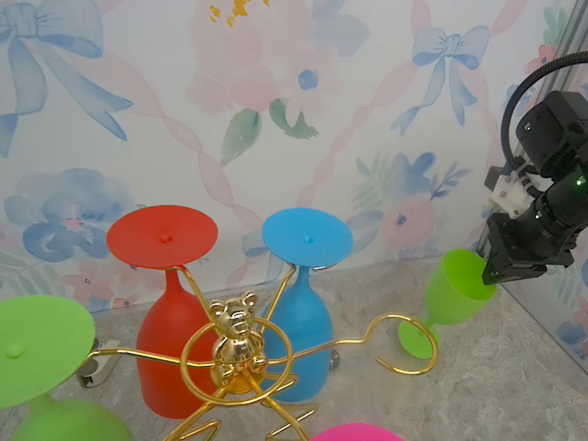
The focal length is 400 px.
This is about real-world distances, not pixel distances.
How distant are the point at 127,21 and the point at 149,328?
1.137ft

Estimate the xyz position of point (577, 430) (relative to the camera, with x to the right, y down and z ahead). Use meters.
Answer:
(0.434, 0.298, 0.517)

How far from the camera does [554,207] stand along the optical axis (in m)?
0.39

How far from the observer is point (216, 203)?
668 mm

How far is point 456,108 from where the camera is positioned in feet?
2.34

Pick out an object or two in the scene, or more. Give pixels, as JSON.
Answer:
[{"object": "gold wire wine glass rack", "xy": [235, 339]}]

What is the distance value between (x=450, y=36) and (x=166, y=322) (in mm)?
582

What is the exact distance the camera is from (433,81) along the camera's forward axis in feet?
2.21

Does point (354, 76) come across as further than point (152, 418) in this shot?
Yes

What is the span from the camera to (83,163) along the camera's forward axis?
0.58m

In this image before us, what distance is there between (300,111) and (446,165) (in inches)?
12.63

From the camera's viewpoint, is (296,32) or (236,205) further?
(236,205)

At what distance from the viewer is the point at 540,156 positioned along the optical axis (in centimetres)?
40.8

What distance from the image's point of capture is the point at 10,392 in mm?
214

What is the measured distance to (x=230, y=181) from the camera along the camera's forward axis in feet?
2.15

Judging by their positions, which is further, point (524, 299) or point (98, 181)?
point (524, 299)

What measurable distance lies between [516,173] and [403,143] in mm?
273

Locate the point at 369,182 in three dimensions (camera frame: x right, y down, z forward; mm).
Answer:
(143, -62, 734)
